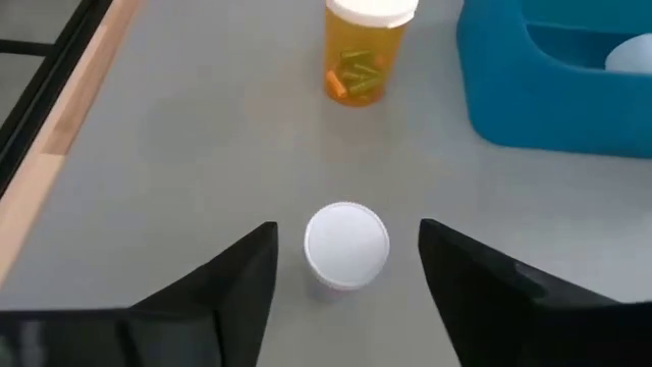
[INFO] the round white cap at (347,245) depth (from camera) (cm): 10
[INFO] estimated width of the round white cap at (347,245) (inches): 1
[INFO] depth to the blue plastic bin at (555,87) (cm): 13
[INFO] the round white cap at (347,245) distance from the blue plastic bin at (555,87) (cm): 11
